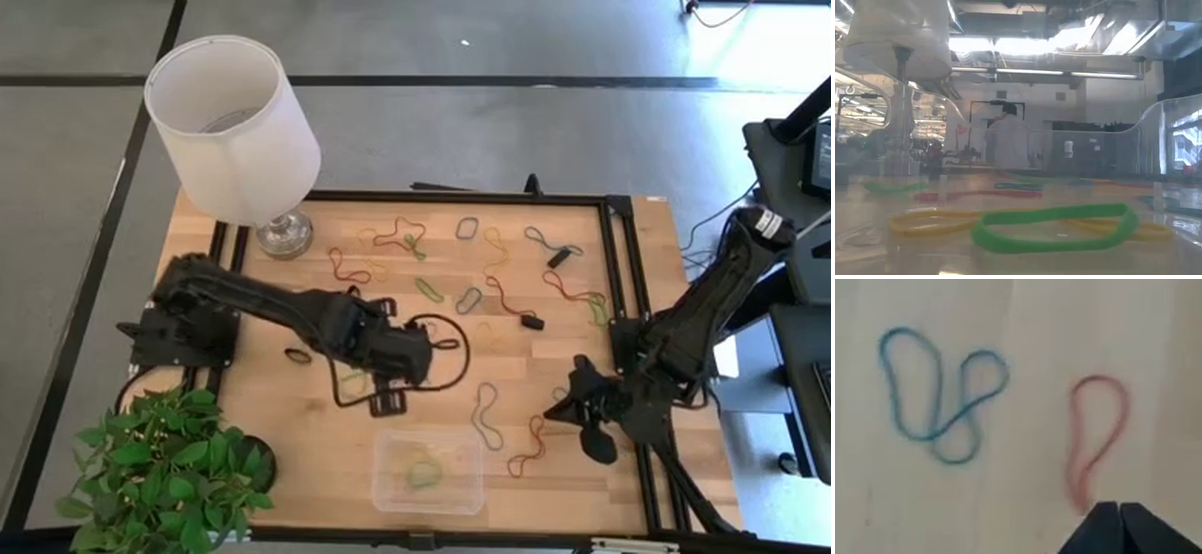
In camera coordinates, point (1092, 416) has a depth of 30.3 cm.
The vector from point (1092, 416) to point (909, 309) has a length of 12.5 cm.
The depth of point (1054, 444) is 30.5 cm.
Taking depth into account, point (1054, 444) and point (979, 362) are 6.5 cm apart.
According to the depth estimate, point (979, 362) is 31.5 cm from the camera.
